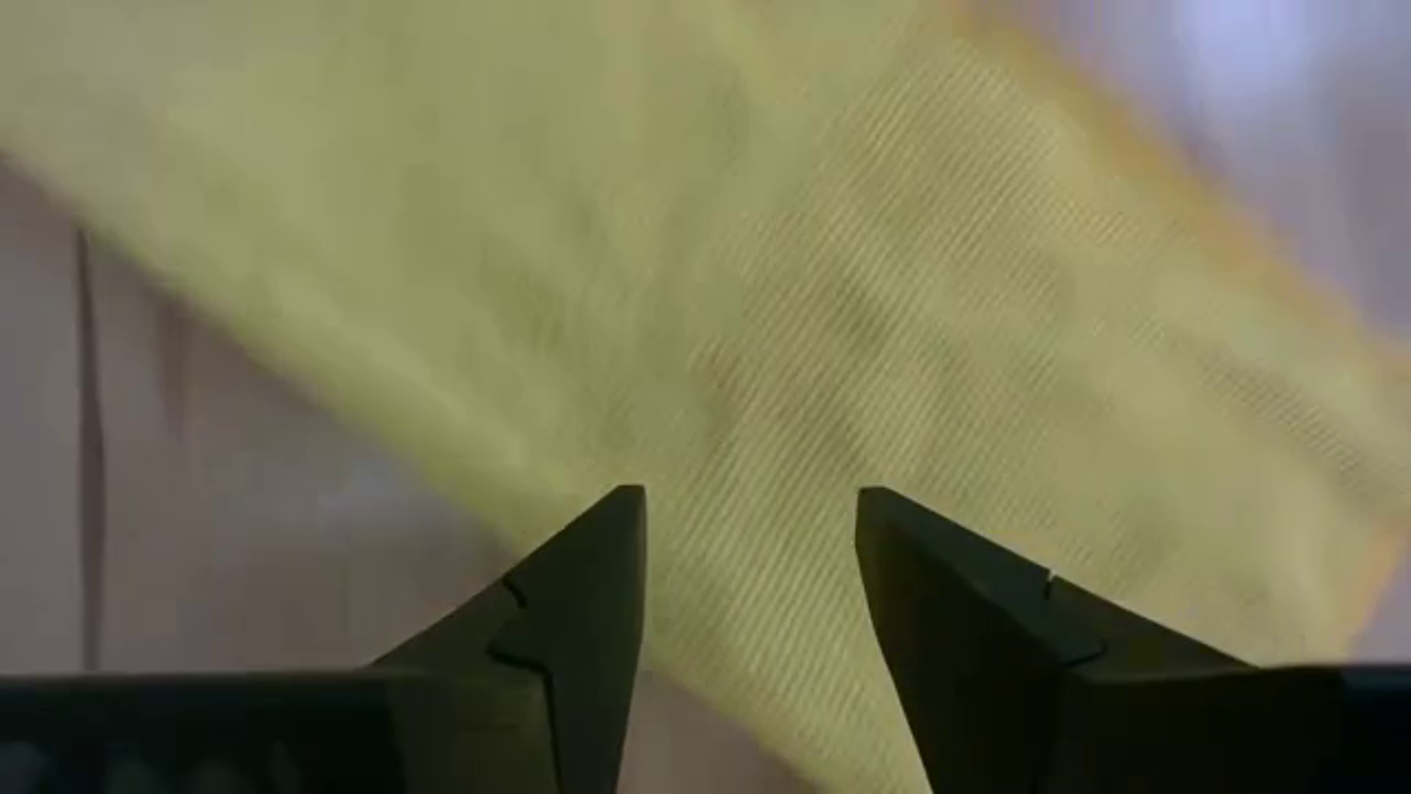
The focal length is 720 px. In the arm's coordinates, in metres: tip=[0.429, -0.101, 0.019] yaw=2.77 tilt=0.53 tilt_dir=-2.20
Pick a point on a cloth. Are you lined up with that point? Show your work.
Cloth: at (885, 331)
Going straight down, the gripper lands at: (734, 517)
Offset right in the picture ~ 0.032 m
Offset up in the picture ~ 0.037 m
Picture right, in the arm's axes = (cos(yaw), sin(yaw)) = (cos(2.77), sin(2.77)) = (-0.932, 0.363)
Picture up, in the arm's axes = (-sin(yaw), cos(yaw)) = (-0.363, -0.932)
Move = offset right * picture right + offset up * picture up = 0.032 * (-0.932, 0.363) + 0.037 * (-0.363, -0.932) = (-0.043, -0.023) m
New position = tip + move = (0.429, -0.101) + (-0.043, -0.023) = (0.386, -0.124) m
Length of the move = sqrt((-0.043)**2 + (-0.023)**2) = 0.049 m
Lined up (within 0.02 m)? 0.049 >= 0.02, so no
